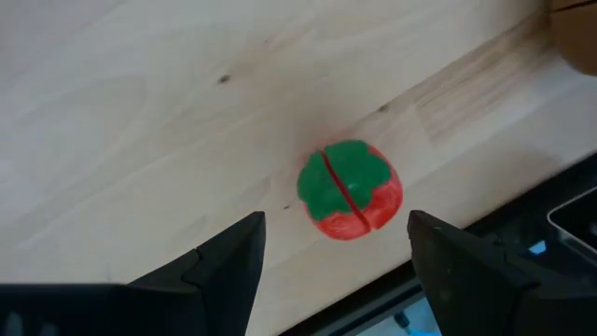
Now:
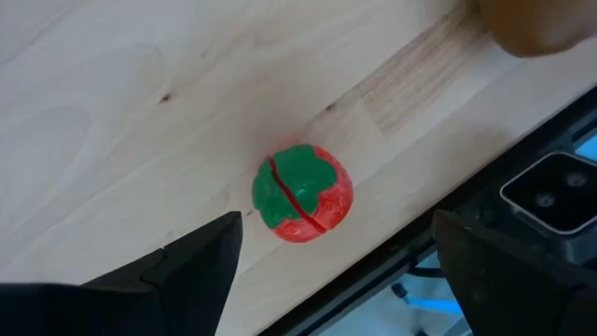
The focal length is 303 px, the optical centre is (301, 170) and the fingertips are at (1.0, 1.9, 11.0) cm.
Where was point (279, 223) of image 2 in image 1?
[327, 215]
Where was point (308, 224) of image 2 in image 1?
[357, 220]
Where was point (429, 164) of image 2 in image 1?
[474, 179]
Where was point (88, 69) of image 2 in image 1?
[155, 43]
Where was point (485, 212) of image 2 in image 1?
[528, 237]
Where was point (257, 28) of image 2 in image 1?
[321, 22]
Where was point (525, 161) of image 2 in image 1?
[578, 188]
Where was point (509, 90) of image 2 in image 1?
[566, 112]
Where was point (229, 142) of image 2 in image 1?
[278, 132]
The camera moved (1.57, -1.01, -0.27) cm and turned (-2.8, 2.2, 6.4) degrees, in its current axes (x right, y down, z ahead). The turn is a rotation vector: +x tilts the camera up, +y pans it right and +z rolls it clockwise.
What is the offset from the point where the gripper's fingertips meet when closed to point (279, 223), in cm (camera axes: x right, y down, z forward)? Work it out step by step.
Match in image 1: (327, 215)
Lens distortion: small
Without the rotation = (327, 215) rotated by (2.8, -2.2, -6.4) degrees = (319, 197)
Disparity in x = 319 - 279 = 40 px
Pixels from centre = 319 - 301 = 18 px
Depth = (focal length · move right - pixels from centre · move ahead) / disparity = (303 · 1.57 - 18 · (-0.27)) / 40 = (475.71 - (-4.86)) / 40 = 480.57 / 40 = 12.0 cm
Right of the camera = (x - centre x) · depth / focal length = (279 - 301) · 12.0 / 303 = -0.9 cm
Down from the camera = (y - centre y) · depth / focal length = (223 - 170) · 12.0 / 303 = 2.1 cm
From the fingertips = (right, down, depth) - fingertips = (-0.9, 2.1, 12.0) - (1.0, 1.9, 11.0) = (-1.9, 0.2, 1.0) cm
Would closing now pinch that exact spot? maybe
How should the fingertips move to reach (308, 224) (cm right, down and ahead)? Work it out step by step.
Match in image 1: (357, 220)
Lens distortion: small
Without the rotation = (357, 220) rotated by (2.8, -2.2, -6.4) degrees = (349, 199)
Disparity in x = 349 - 308 = 41 px
Pixels from centre = 349 - 301 = 48 px
Depth = (focal length · move right - pixels from centre · move ahead) / disparity = (303 · 1.57 - 48 · (-0.27)) / 41 = (475.71 - (-12.96)) / 41 = 488.67 / 41 = 11.9 cm
Right of the camera = (x - centre x) · depth / focal length = (308 - 301) · 11.9 / 303 = 0.3 cm
Down from the camera = (y - centre y) · depth / focal length = (224 - 170) · 11.9 / 303 = 2.1 cm
From the fingertips = (right, down, depth) - fingertips = (0.3, 2.1, 11.9) - (1.0, 1.9, 11.0) = (-0.7, 0.2, 0.9) cm
Would closing now pinch that exact spot? maybe
